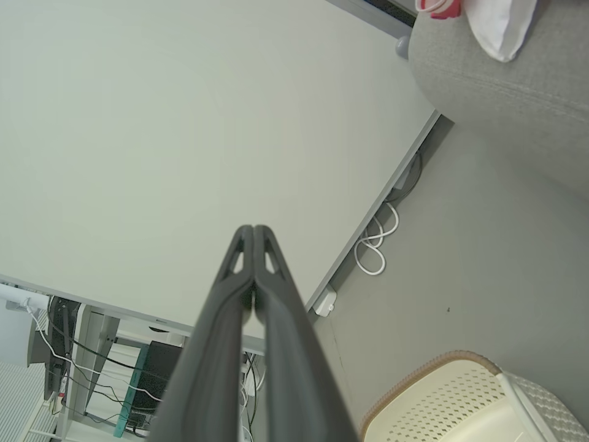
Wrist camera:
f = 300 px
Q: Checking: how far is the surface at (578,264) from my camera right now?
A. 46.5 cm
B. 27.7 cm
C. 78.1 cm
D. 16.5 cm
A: A
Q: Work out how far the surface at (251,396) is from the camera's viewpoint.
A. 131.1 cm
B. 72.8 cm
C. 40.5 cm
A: A
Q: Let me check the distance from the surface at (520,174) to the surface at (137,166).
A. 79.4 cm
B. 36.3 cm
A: A
